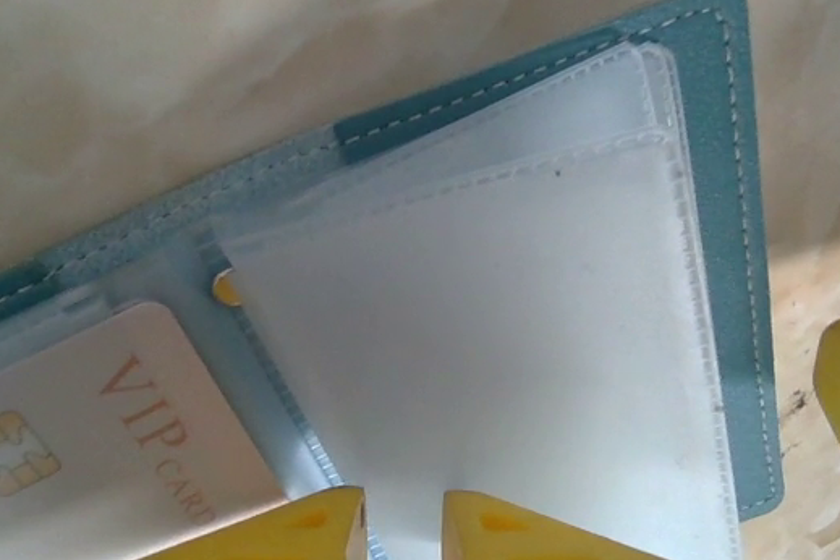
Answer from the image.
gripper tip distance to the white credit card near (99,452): 44mm
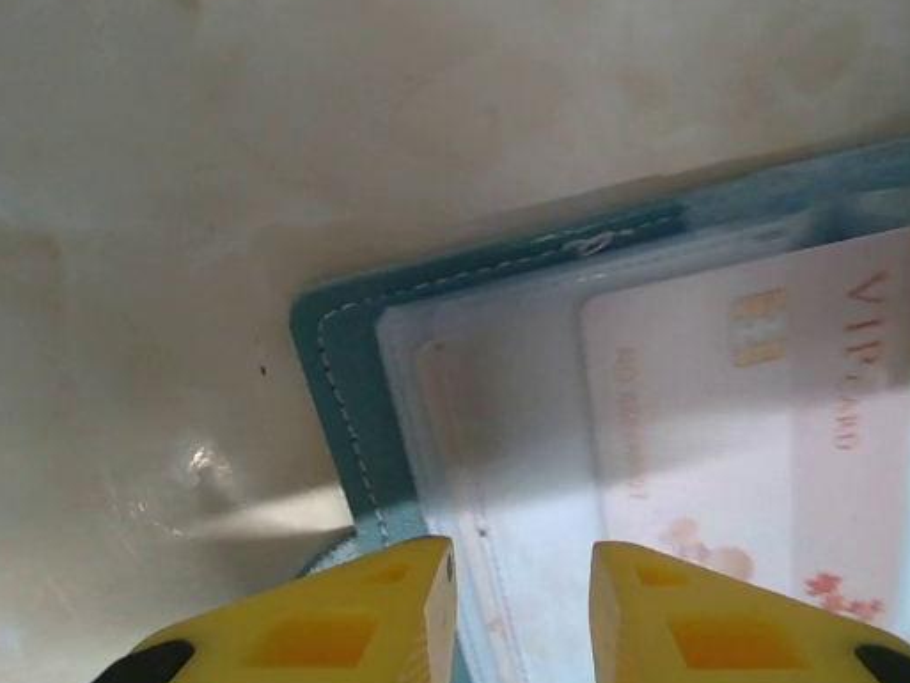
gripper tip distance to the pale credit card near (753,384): 45mm
